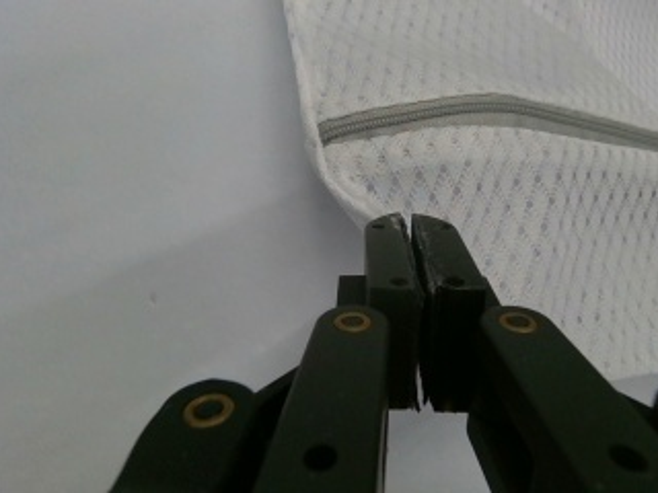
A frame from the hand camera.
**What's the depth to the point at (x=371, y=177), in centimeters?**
roughly 14.8 centimeters

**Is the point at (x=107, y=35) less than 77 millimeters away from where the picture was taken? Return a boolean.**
false

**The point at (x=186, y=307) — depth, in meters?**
roughly 0.123 meters

